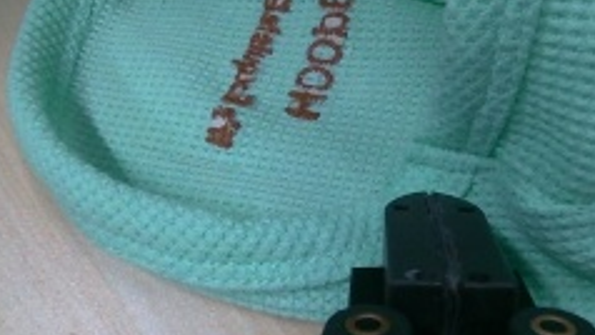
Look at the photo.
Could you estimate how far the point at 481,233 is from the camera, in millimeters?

80mm

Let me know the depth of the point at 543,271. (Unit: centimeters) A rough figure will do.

9cm

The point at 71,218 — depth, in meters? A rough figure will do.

0.13m

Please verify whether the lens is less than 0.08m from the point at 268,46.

no

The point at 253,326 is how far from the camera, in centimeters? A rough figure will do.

11cm

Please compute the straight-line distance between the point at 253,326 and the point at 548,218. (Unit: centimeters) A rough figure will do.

6cm

